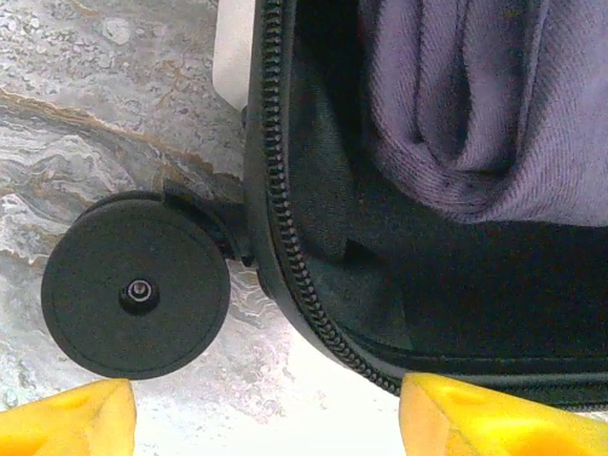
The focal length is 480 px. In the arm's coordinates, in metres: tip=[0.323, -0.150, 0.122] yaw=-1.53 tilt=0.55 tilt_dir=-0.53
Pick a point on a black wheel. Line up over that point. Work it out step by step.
Black wheel: pixel (137, 288)
Going straight down, the gripper lands at: (202, 334)
Offset right in the image ~ -0.020 m
Offset up in the image ~ 0.016 m
Image right, in the arm's axes = (cos(yaw), sin(yaw)) = (cos(-1.53), sin(-1.53)) = (0.041, -0.999)
Image up, in the arm's axes = (-sin(yaw), cos(yaw)) = (0.999, 0.041)
Move = offset right * image right + offset up * image up = -0.020 * (0.041, -0.999) + 0.016 * (0.999, 0.041) = (0.015, 0.021) m
Goal = tip + move = (0.323, -0.150) + (0.015, 0.021) = (0.338, -0.129) m
Length of the move = sqrt(0.015**2 + 0.021**2) = 0.026 m
Lined up already (within 0.02 m)? 0.026 >= 0.02, so no
